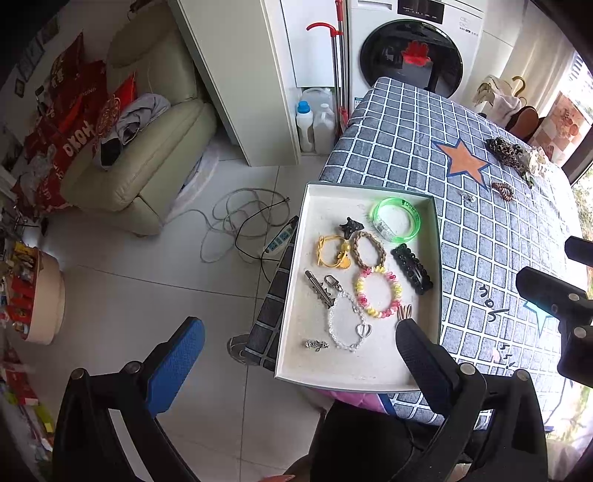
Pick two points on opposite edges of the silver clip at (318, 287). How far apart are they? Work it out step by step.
Real span ≈ 6.3 cm
Edge pixels: (305, 271), (333, 305)
Apparent span = sqrt((333 - 305)^2 + (305 - 271)^2) = 44 px
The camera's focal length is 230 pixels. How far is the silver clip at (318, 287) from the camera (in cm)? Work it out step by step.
Distance = focal length * real span / apparent span = 230 * 6.3 / 44 = 32.9 cm
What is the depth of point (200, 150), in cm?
104.6
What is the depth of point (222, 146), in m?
1.273
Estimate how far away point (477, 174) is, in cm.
36.7
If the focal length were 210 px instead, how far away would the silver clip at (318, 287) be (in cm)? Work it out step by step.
Distance = focal length * real span / apparent span = 210 * 6.3 / 44 = 30.1 cm
